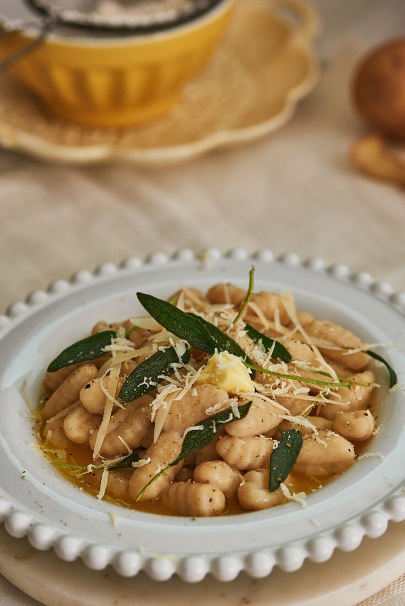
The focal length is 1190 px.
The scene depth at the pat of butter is 53.9cm.
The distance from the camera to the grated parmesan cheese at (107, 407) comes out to 55.2cm.
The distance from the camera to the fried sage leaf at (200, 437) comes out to 53.2cm.
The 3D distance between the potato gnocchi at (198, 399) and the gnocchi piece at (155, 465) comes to 3.6cm.
